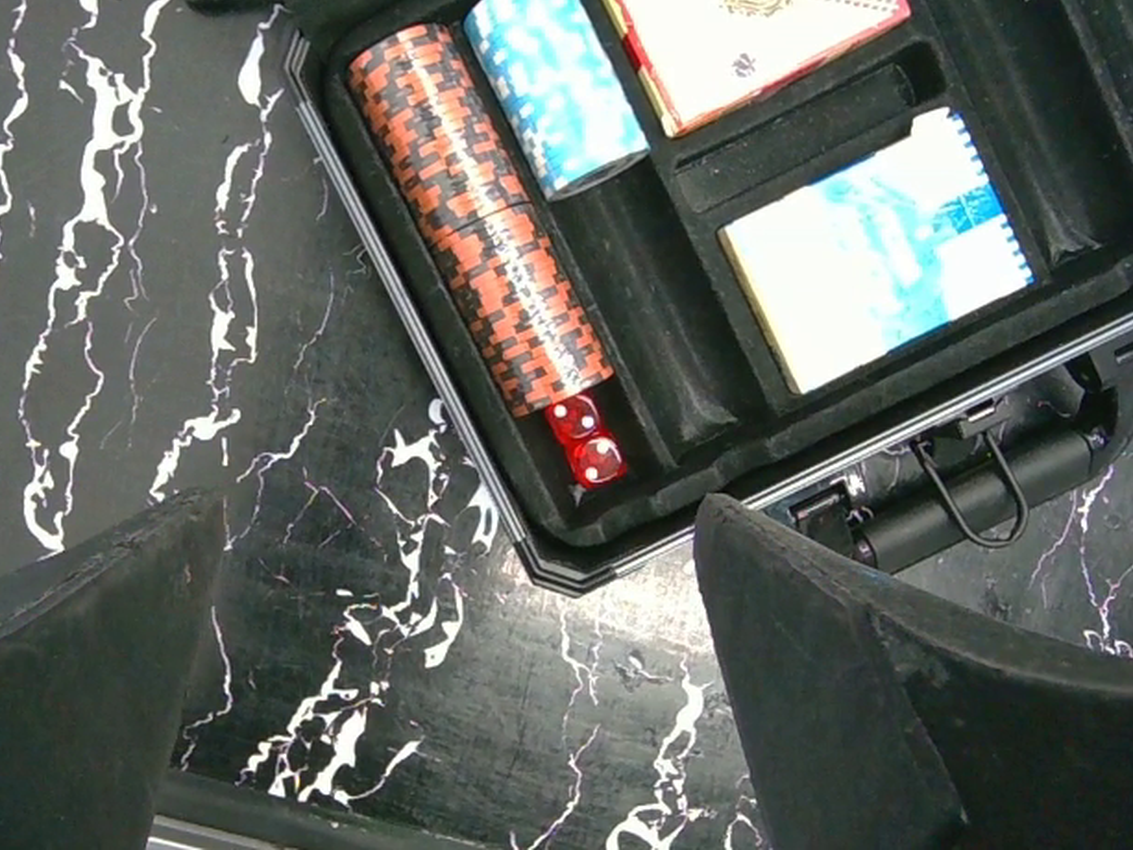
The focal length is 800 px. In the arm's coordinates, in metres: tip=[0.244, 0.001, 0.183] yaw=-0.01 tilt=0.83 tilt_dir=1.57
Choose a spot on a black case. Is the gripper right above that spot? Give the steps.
Black case: at (1095, 60)
Spot straight below the gripper: (463, 452)
Offset right in the picture ≈ 0.220 m
Offset up in the picture ≈ 0.136 m
Picture right, in the arm's axes = (cos(yaw), sin(yaw)) = (cos(-0.01), sin(-0.01)) = (1.000, -0.010)
Picture up, in the arm's axes = (-sin(yaw), cos(yaw)) = (0.010, 1.000)
Move = offset right · picture right + offset up · picture up = 0.220 · (1.000, -0.010) + 0.136 · (0.010, 1.000) = (0.221, 0.134) m
New position = tip + move = (0.244, 0.001) + (0.221, 0.134) = (0.465, 0.135) m
Length of the move = √(0.221² + 0.134²) = 0.258 m
Lined up (within 0.02 m)? 0.258 ≥ 0.02, so no
